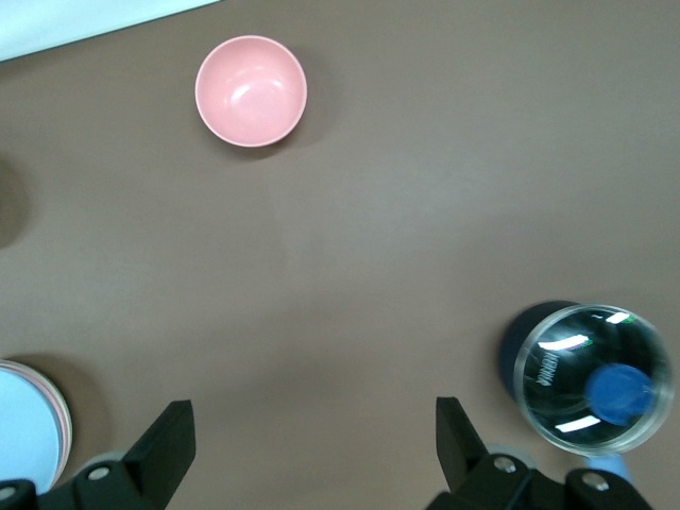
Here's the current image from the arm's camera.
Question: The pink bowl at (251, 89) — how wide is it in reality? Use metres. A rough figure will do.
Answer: 0.14 m

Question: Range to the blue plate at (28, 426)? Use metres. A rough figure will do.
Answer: 0.53 m

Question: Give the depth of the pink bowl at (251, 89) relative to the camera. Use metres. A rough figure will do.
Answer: 0.55 m

